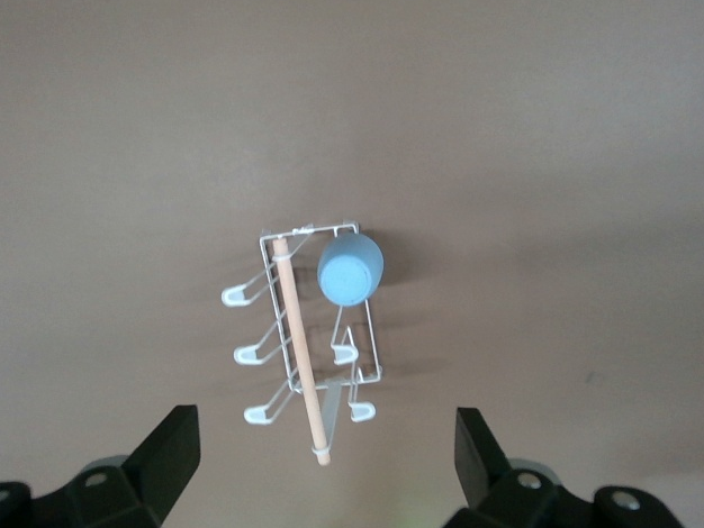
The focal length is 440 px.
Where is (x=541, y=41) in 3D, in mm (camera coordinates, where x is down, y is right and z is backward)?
(-270, 229, -525)

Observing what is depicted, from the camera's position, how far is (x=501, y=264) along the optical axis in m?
0.584

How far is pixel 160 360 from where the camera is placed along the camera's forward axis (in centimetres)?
64.5

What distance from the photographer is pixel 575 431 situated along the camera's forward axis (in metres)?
0.628

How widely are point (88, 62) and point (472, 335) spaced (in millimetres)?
626

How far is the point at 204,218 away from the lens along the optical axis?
596 millimetres

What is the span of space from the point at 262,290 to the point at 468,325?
0.286 metres

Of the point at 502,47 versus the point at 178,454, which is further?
the point at 502,47

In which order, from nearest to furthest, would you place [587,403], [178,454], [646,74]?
1. [178,454]
2. [646,74]
3. [587,403]

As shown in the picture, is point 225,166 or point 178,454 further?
point 225,166

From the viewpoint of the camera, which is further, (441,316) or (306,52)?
(441,316)

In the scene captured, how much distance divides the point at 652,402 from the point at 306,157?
1.951 feet

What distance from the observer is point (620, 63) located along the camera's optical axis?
52.5 centimetres

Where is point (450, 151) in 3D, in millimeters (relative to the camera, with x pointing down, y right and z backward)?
(-144, 126, -558)

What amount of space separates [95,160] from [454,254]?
50.2 cm

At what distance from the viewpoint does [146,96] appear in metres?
0.567

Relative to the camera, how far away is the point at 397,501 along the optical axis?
26.43 inches

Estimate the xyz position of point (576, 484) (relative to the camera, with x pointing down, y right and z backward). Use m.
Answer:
(0.333, 0.338, -0.646)

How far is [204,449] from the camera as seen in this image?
2.207 ft

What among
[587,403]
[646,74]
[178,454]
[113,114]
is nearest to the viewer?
[178,454]

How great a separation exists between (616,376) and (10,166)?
892mm

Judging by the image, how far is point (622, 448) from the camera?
62.9cm

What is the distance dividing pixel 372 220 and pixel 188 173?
0.255m
